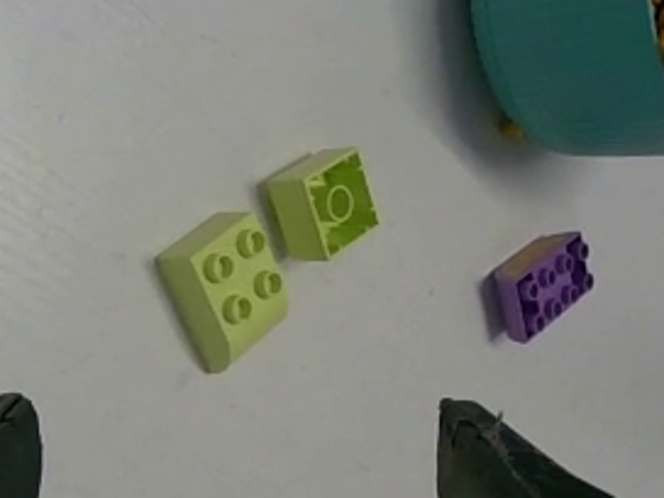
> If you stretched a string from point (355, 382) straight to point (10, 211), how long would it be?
It comes to 7 inches.
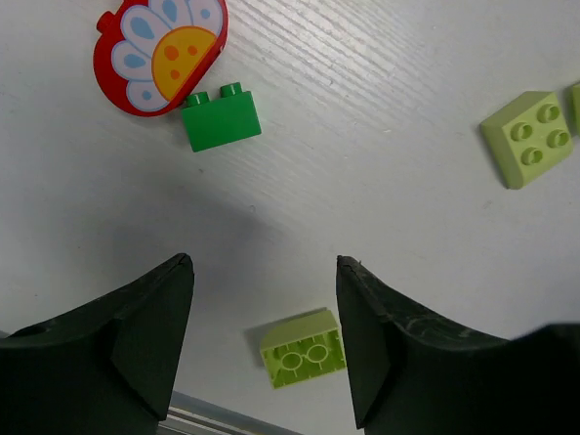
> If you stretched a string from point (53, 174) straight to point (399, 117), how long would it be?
It comes to 8 inches.
